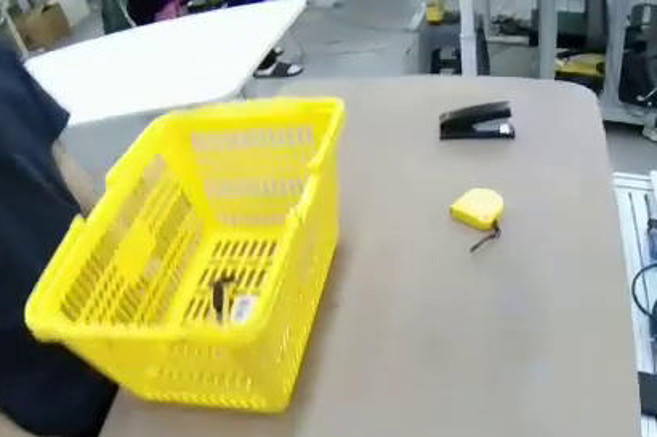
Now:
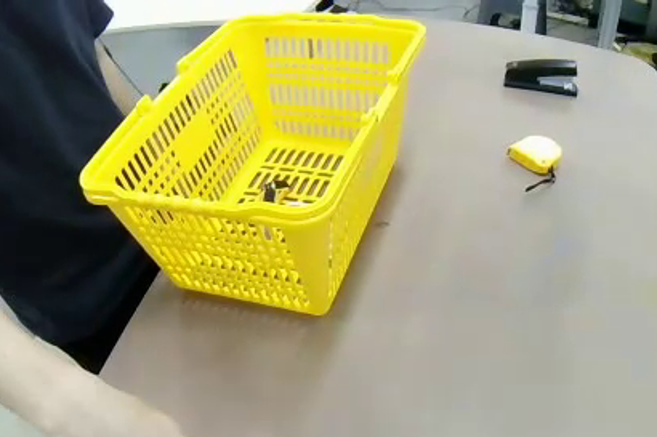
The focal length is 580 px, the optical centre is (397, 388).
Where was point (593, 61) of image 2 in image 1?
[527, 96]
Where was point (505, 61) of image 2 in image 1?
[438, 113]
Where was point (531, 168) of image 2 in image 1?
[474, 226]
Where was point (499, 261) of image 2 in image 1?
[451, 329]
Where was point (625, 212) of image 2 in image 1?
[575, 253]
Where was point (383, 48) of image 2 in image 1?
[305, 131]
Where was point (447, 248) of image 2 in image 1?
[399, 323]
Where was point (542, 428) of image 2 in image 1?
out of view
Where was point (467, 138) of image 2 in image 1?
[408, 201]
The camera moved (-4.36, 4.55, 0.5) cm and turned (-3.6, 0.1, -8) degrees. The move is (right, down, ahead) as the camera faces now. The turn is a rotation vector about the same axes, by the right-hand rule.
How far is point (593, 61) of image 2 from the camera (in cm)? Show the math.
Match in image 1: (527, 96)
Lens distortion: too large to triangulate
Estimated depth ≈ 87.6 cm
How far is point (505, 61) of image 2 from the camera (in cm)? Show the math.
Match in image 1: (438, 113)
Lens distortion: too large to triangulate
Estimated depth ≈ 86.5 cm
